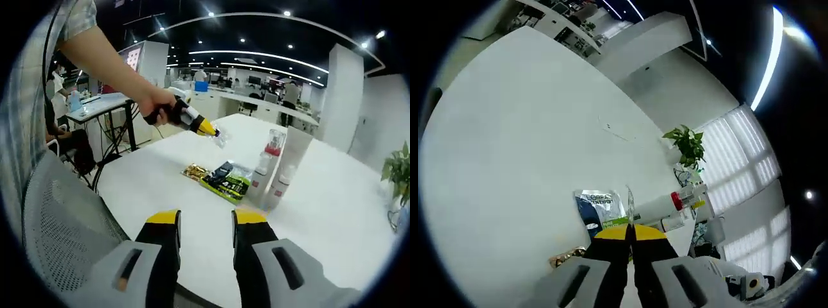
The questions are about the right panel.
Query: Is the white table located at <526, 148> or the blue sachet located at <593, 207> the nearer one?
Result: white table
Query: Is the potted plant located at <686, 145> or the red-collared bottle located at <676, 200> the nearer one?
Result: red-collared bottle
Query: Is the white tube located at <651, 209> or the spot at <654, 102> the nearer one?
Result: white tube located at <651, 209>
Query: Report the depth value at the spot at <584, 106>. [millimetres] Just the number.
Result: 378
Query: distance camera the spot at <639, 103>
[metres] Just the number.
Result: 2.983
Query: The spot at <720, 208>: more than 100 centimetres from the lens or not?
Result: Yes.
